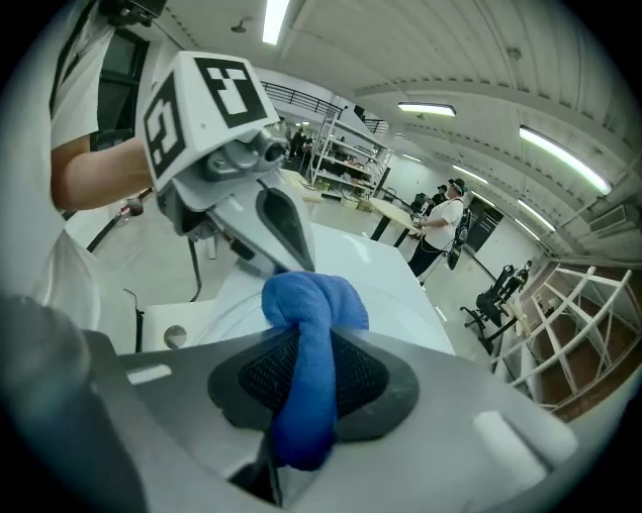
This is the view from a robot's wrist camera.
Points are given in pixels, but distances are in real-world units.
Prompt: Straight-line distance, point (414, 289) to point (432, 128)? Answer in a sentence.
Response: It's about 482 cm.

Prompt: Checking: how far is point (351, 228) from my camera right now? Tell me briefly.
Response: About 281 cm.

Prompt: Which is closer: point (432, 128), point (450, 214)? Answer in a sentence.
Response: Point (450, 214) is closest.

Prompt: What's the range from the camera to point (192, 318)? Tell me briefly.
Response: About 31 cm.

